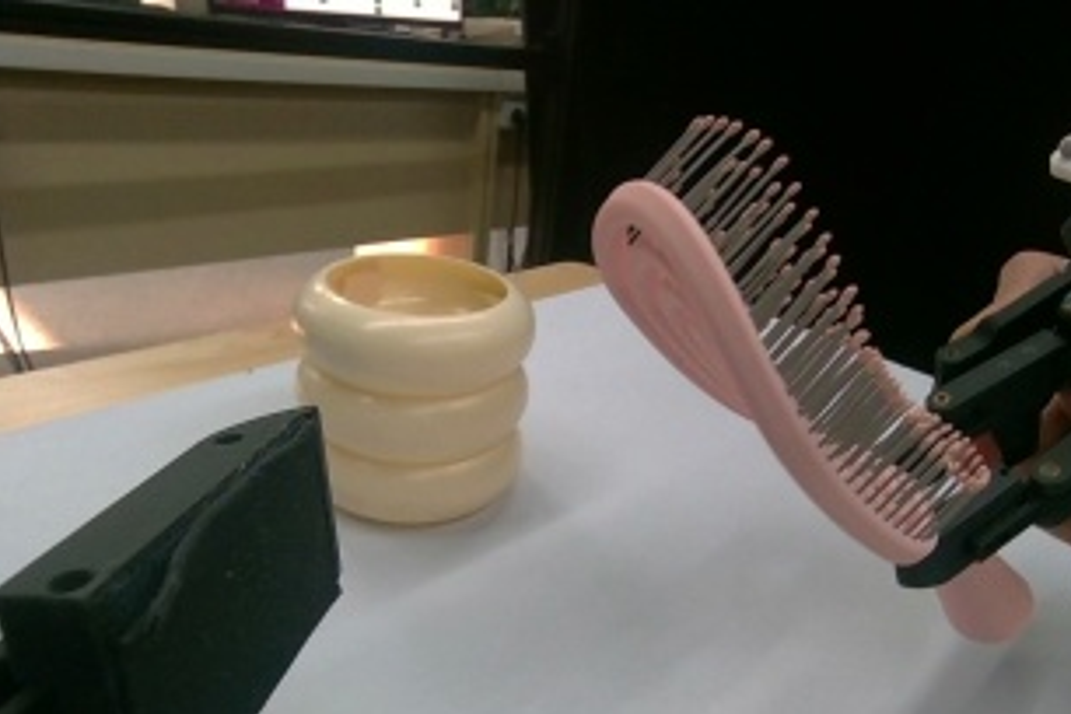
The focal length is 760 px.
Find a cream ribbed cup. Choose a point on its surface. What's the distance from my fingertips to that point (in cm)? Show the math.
Where the fingertips would meet: at (691, 471), depth ≈ 11.4 cm
Cream ribbed cup: at (411, 320), depth ≈ 29.9 cm
Forward = object depth - fingertip depth = 29.9 - 11.4 = 18.5 cm
Right of the fingertips ≈ -9.5 cm
Down from the fingertips ≈ -4.7 cm
Distance = √(forward² + right² + down²) = √(18.5² + (-9.5)² + (-4.7)²) = 21.3 cm
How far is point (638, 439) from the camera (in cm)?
44.7
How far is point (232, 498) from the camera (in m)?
0.070
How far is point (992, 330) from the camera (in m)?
0.249
